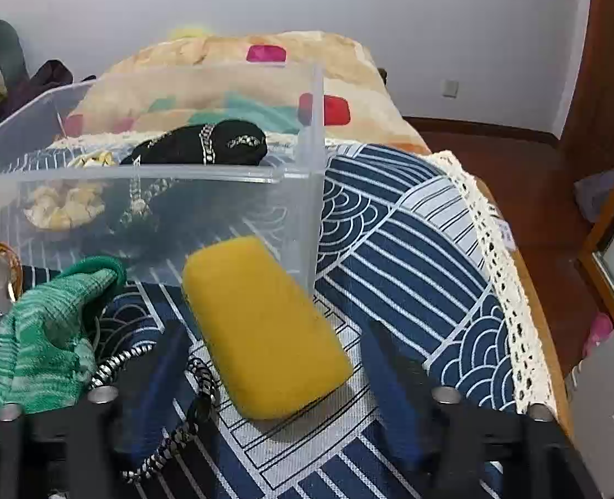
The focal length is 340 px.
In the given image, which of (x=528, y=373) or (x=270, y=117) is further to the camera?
(x=270, y=117)

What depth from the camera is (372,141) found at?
451 mm

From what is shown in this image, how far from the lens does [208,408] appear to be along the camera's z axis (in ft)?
0.388

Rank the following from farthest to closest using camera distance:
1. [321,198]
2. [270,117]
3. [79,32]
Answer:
1. [79,32]
2. [270,117]
3. [321,198]

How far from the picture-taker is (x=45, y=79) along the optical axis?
0.573 m

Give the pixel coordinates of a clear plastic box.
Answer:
[105, 180]

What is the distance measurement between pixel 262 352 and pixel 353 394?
49 millimetres

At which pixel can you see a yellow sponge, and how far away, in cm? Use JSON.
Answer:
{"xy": [258, 320], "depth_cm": 10.5}

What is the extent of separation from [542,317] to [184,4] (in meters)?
1.559

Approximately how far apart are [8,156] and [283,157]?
0.743 feet

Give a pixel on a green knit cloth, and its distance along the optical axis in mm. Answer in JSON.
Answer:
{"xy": [50, 331], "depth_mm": 91}

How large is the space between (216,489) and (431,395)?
0.081m

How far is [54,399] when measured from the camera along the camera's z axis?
76 mm

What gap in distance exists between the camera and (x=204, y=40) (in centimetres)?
66.7

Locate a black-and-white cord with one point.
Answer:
(176,425)

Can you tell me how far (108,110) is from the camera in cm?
25.0

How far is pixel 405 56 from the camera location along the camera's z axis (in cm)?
136.7

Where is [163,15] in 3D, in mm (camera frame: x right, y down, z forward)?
(-588, -1007, 1118)

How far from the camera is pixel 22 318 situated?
86 mm

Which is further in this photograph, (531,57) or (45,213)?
(531,57)

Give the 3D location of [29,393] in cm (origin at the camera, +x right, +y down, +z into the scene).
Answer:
(-8.4, 4.6, 7.3)
